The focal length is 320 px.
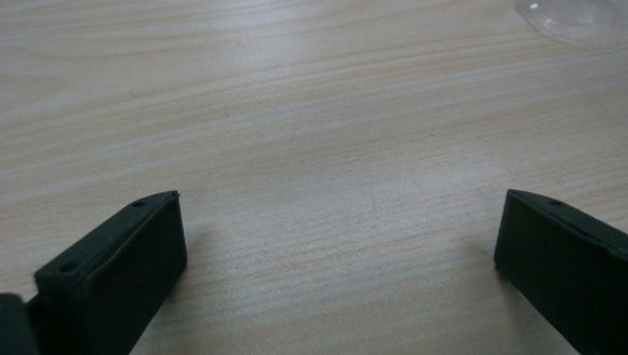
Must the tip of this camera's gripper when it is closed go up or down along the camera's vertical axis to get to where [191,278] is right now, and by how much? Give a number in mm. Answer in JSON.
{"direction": "down", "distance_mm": 23}

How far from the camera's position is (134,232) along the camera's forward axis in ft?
0.209

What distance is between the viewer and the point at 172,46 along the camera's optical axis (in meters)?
0.139

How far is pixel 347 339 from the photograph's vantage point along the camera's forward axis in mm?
88

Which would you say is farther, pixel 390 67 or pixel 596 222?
pixel 390 67

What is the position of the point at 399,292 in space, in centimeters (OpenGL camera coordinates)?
(2.5, -3.4, -9.4)

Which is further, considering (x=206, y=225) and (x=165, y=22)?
(x=165, y=22)

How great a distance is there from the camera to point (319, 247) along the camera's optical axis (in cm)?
10.0

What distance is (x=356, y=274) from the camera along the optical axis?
0.096 m

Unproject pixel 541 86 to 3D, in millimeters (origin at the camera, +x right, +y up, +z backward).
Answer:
(93, 38, -131)

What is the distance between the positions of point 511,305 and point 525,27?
0.416 feet

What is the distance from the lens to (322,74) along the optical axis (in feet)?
0.435

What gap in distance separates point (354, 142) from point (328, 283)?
5.1 cm

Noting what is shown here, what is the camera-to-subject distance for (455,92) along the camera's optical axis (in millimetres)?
129

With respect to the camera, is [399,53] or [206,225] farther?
[399,53]

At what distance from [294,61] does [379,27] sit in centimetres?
4.5

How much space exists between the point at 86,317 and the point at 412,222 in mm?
86

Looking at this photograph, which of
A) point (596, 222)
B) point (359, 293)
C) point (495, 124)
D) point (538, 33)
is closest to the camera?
point (596, 222)

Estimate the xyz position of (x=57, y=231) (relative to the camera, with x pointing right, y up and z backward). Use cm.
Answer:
(-8.2, -1.7, -10.1)

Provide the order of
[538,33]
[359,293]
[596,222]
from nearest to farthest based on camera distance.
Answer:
[596,222] < [359,293] < [538,33]

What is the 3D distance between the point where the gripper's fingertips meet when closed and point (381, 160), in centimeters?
2.0

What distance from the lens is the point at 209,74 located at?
132 mm

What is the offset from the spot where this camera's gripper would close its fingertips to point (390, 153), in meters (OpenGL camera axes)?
(0.018, 0.016, -0.002)

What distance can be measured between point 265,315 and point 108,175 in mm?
73

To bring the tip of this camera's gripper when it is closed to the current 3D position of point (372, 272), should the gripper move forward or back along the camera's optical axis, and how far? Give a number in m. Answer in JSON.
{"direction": "back", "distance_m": 0.017}

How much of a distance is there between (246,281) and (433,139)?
0.081 metres

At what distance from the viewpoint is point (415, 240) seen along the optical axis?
10.1 centimetres
